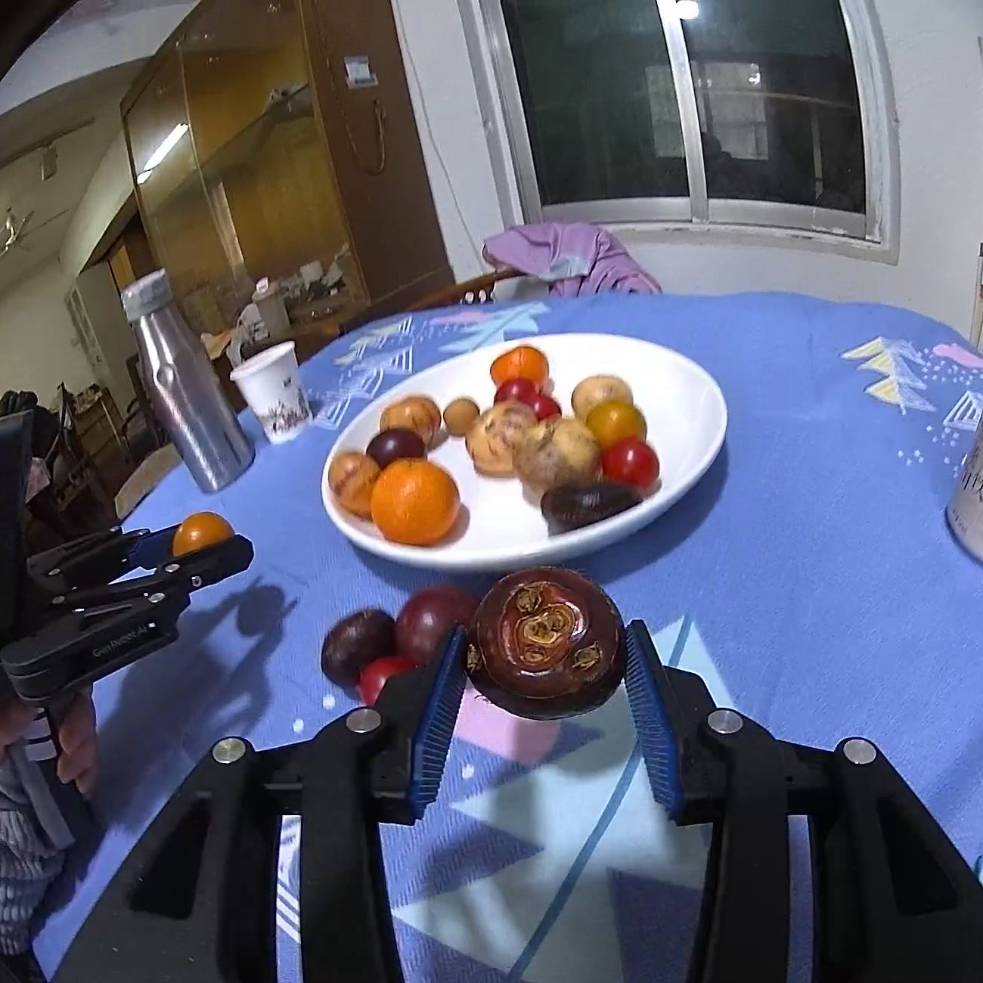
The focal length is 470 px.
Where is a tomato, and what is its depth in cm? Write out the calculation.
Location: (629, 462)
Edge pixels: (603, 453), (658, 469)
Apparent span = sqrt((658 - 603)^2 + (469 - 453)^2) = 57 px
Actual span ≈ 3.0 cm
Depth = focal length * actual span / apparent span = 470 * 3.0 / 57 = 24.7 cm
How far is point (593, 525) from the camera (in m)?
0.201
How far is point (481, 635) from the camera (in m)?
0.114
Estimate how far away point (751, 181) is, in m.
0.992
